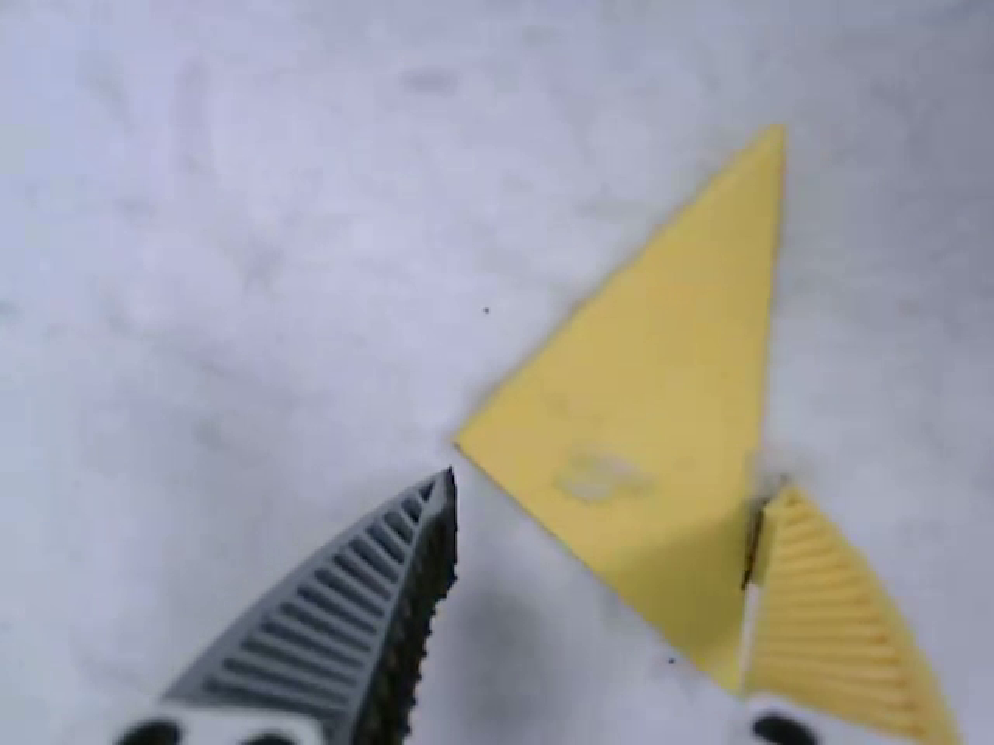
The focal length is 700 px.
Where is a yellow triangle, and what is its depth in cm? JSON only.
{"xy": [623, 435], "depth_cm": 12.0}
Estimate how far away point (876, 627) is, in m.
0.09
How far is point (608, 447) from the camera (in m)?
0.12
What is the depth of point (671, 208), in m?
0.11
